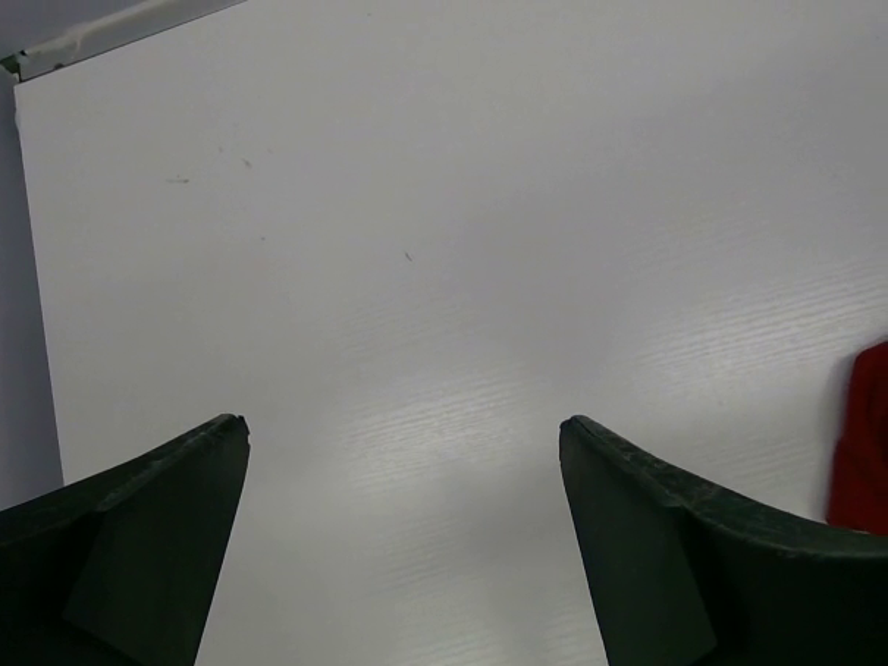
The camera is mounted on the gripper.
Q: Sideways distance, fingertips to the dark red soft cloth t-shirt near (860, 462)? No need to be exact.
A: right 25 centimeters
Q: Along the approach direction, how far is the dark red soft cloth t-shirt past the fingertips? No need to be exact.
A: approx. 7 centimeters
